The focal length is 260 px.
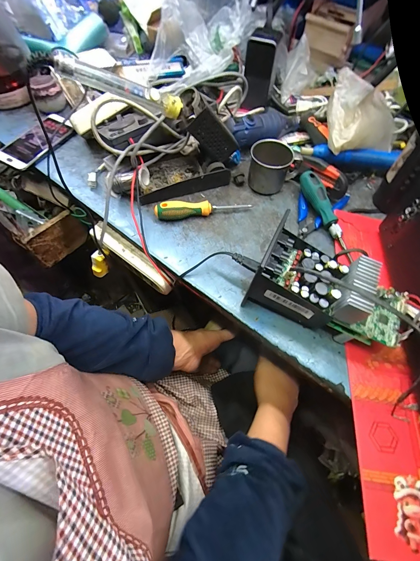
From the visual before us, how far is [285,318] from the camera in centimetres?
35.6

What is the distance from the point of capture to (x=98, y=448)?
243 millimetres

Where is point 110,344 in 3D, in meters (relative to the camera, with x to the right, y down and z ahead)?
(-0.147, 0.094, 0.388)

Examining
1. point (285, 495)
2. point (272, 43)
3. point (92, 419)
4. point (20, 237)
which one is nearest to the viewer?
point (92, 419)

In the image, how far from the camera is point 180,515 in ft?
1.194

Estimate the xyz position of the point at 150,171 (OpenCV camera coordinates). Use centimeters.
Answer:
(-10.6, -19.4, 47.1)

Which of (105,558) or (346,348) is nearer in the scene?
(105,558)

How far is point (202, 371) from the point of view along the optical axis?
1.846ft

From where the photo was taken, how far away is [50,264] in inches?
23.56

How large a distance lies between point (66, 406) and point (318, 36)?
809mm

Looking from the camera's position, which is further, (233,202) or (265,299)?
(233,202)

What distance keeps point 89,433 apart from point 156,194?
0.346 meters

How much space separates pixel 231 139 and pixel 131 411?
42.2cm

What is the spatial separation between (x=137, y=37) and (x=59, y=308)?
29.25 inches

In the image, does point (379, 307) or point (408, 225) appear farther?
point (408, 225)

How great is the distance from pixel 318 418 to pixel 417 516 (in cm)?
71.4

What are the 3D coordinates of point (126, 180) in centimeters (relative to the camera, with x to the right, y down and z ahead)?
(-13.6, -16.3, 42.8)

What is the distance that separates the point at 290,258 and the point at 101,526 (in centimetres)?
30.4

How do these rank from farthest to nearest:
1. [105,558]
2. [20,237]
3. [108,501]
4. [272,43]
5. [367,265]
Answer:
[20,237]
[272,43]
[367,265]
[108,501]
[105,558]

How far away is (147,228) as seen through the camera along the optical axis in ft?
1.410

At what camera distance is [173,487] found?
0.347 m

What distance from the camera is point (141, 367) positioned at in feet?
1.360

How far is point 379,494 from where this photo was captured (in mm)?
267
